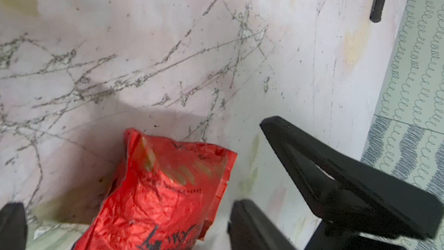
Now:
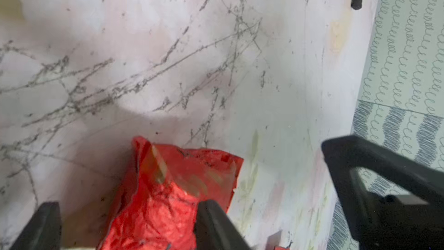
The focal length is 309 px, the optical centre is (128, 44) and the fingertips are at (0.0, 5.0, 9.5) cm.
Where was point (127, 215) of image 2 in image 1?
[118, 197]
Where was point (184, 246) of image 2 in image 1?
[171, 228]
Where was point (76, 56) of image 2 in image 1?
[82, 50]
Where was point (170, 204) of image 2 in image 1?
[157, 190]
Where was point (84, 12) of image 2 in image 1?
[92, 11]
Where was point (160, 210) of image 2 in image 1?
[148, 195]
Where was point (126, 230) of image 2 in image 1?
[118, 211]
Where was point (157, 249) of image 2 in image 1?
[145, 229]
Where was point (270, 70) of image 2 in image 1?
[275, 77]
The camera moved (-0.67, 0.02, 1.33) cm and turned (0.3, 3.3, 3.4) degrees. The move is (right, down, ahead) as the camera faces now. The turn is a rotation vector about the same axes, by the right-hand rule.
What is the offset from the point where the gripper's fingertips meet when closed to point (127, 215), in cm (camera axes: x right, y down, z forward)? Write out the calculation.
In image 1: (118, 197)
Lens distortion: small
Corrected for the turn = (118, 197) rotated by (-0.3, -3.3, -3.4) degrees = (109, 200)
Parallax in x = 109 - 127 = -18 px
Pixels from centre = 109 - 128 = -19 px
Depth = (focal length · move right - pixels from centre · move ahead) / parallax = (309 · (-0.67) - (-19) · 1.33) / (-18) = (-207.03 - (-25.27)) / (-18) = -181.76 / (-18) = 10.1 cm
Right of the camera ≈ 0.0 cm
Down from the camera ≈ 5.2 cm
Offset = (right, down, depth) - fingertips = (0.0, 5.2, 10.1) - (0.0, 5.0, 9.5) = (0.0, 0.2, 0.6) cm
Between the fingers? yes
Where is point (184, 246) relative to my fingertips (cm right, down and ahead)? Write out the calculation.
In image 1: (171, 228)
Lens distortion: small
Corrected for the turn = (171, 228) rotated by (-0.3, -3.3, -3.4) degrees = (164, 226)
Parallax in x = 164 - 184 = -20 px
Pixels from centre = 164 - 128 = 36 px
Depth = (focal length · move right - pixels from centre · move ahead) / parallax = (309 · (-0.67) - 36 · 1.33) / (-20) = (-207.03 - 47.88) / (-20) = -254.91 / (-20) = 12.7 cm
Right of the camera ≈ 2.3 cm
Down from the camera ≈ 7.7 cm
Offset = (right, down, depth) - fingertips = (2.3, 7.7, 12.7) - (0.0, 5.0, 9.5) = (2.3, 2.7, 3.2) cm
Between the fingers? no
